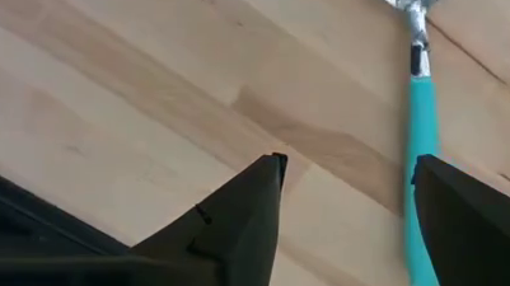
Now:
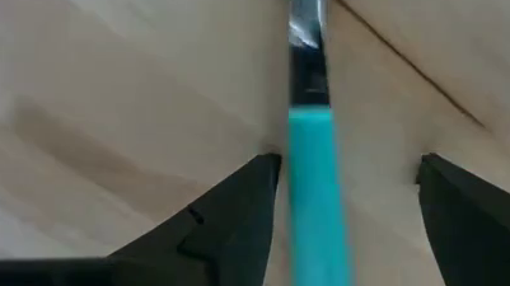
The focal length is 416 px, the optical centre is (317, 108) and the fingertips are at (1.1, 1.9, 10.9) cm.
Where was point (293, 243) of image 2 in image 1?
[408, 163]
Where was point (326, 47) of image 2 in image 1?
[428, 45]
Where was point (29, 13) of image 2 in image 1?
[258, 37]
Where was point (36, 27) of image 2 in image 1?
[260, 45]
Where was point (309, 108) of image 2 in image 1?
[418, 80]
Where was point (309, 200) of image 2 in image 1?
[419, 134]
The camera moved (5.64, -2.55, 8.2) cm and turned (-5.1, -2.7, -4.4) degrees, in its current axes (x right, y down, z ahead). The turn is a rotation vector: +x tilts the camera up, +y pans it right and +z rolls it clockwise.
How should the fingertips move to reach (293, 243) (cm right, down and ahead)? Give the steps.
Same point in image 1: (408, 163)
Lens distortion: small
Corrected for the turn = (408, 163) rotated by (5.1, 2.7, 4.4) degrees = (425, 134)
Shift in x = 425 − 293 = 132 px
Pixels from centre = 425 − 317 = 108 px
Depth = (focal length × move right − pixels from centre × move ahead) / shift = (416 × 5.64 − 108 × 8.2) / 132 = (2346.24 − 885.6) / 132 = 1460.64 / 132 = 11.1 cm
Right of the camera = (x − centre x) × depth / focal length = (293 − 317) × 11.1 / 416 = -0.6 cm
Down from the camera = (y − centre y) × depth / focal length = (243 − 108) × 11.1 / 416 = 3.6 cm
Offset = (right, down, depth) − fingertips = (-0.6, 3.6, 11.1) − (1.1, 1.9, 10.9) = (-1.7, 1.7, 0.2) cm
Between the fingers? maybe
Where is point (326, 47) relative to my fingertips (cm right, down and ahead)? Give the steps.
Same point in image 1: (428, 45)
Lens distortion: small
Corrected for the turn = (428, 45) rotated by (5.1, 2.7, 4.4) degrees = (457, 15)
Shift in x = 457 − 326 = 131 px
Pixels from centre = 457 − 317 = 140 px
Depth = (focal length × move right − pixels from centre × move ahead) / shift = (416 × 5.64 − 140 × 8.2) / 131 = (2346.24 − 1148) / 131 = 1198.24 / 131 = 9.1 cm
Right of the camera = (x − centre x) × depth / focal length = (326 − 317) × 9.1 / 416 = 0.2 cm
Down from the camera = (y − centre y) × depth / focal length = (47 − 108) × 9.1 / 416 = -1.3 cm
Offset = (right, down, depth) − fingertips = (0.2, -1.3, 9.1) − (1.1, 1.9, 10.9) = (-0.9, -3.2, -1.8) cm
Between the fingers? no
